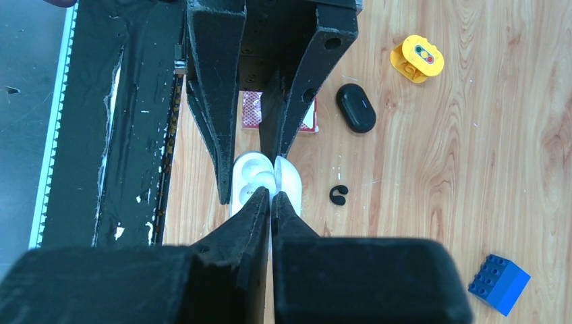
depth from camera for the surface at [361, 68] About 39.0 centimeters.
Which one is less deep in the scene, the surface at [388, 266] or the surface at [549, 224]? The surface at [388, 266].
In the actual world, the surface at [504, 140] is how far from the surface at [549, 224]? About 14.5 centimeters.
